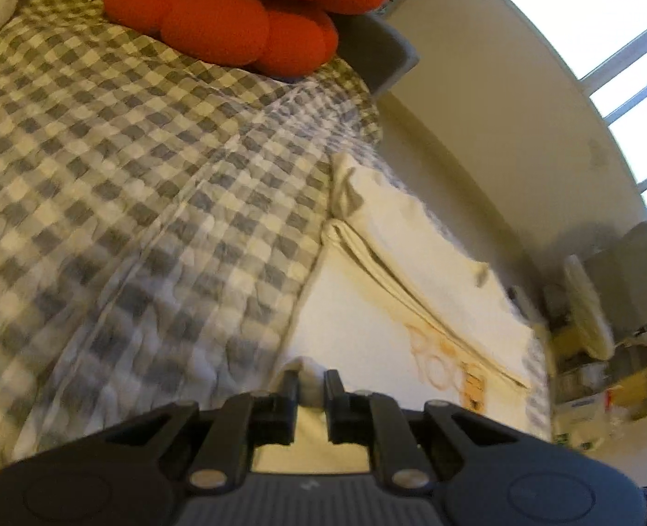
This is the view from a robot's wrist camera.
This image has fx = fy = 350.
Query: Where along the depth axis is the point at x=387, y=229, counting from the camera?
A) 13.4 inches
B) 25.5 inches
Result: A)
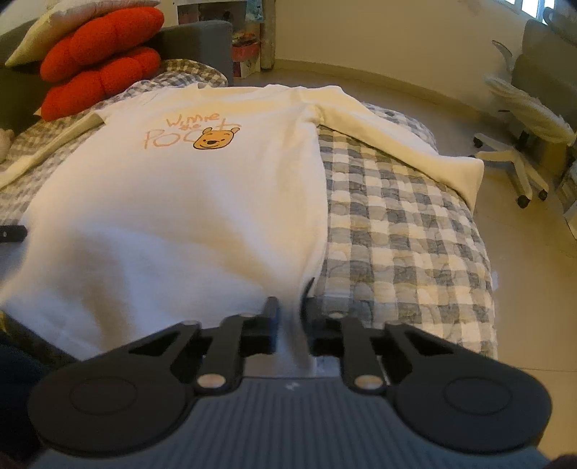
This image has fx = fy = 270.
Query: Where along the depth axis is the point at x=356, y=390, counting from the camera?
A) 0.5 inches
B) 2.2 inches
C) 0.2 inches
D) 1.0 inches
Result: B)
